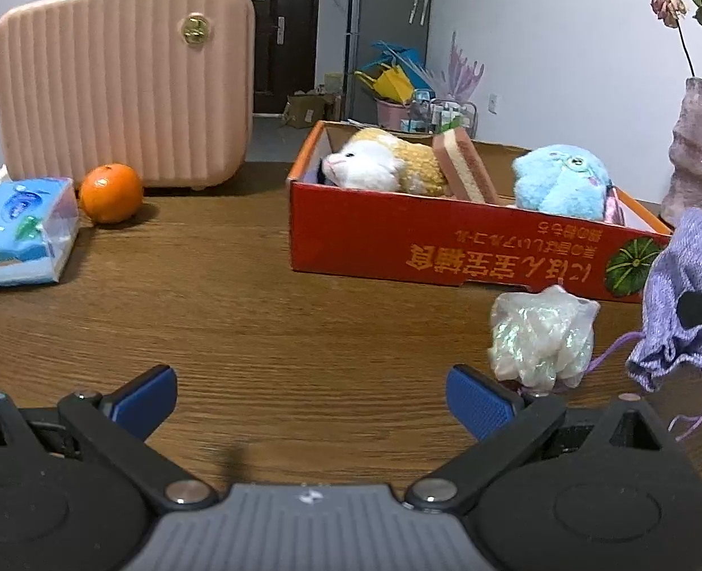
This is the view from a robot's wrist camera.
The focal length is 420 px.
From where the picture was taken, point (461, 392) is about 13.3 centimetres away.
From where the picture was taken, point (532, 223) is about 28.5 centimetres away.
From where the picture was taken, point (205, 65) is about 34.9 centimetres away.
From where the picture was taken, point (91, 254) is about 30.7 centimetres away.
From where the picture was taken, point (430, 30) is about 249.4 centimetres away.
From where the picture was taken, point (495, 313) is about 22.5 centimetres away.
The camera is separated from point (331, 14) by 388.4 centimetres.
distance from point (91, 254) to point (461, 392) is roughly 31.3 centimetres
